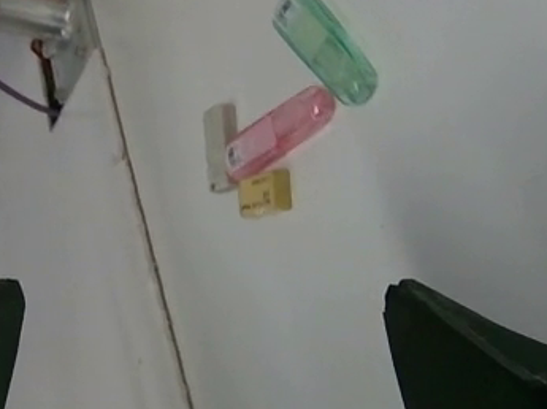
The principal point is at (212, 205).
How is the yellow eraser positioned relative to the gripper's fingertips? Answer with x, y, z in cm, where the camera axes are x right, y down, z forward. Answer: [3.3, -2.8, 20.2]
